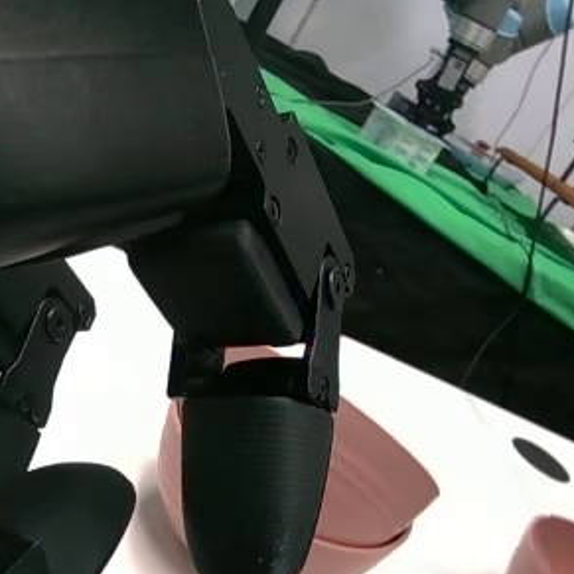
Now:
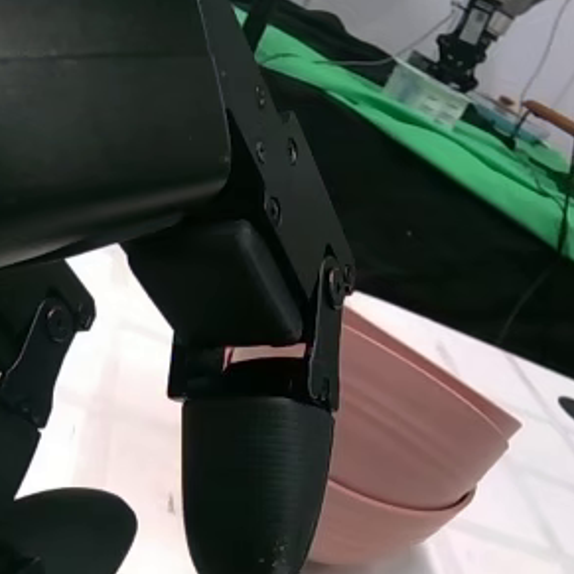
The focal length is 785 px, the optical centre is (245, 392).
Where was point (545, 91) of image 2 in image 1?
[518, 140]
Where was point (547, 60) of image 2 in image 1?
[520, 111]
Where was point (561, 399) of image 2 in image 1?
[515, 440]
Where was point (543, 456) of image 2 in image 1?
[491, 496]
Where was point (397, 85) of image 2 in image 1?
[374, 127]
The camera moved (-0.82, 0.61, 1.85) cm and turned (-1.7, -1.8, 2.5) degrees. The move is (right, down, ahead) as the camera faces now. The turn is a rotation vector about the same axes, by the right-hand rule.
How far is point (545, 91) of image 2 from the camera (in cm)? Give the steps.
Match in image 1: (518, 140)
Lens distortion: small
Without the rotation = (518, 140) rotated by (1.7, 1.8, -2.5) degrees = (537, 98)
Disparity in x = 537 − 545 = -8 px, too small to triangulate
Depth ≈ 215.1 cm
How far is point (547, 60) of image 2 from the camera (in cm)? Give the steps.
Match in image 1: (520, 111)
Lens distortion: small
Without the rotation = (520, 111) rotated by (1.7, 1.8, -2.5) degrees = (538, 68)
Disparity in x = 538 − 547 = -9 px, too small to triangulate
Depth ≈ 210.5 cm
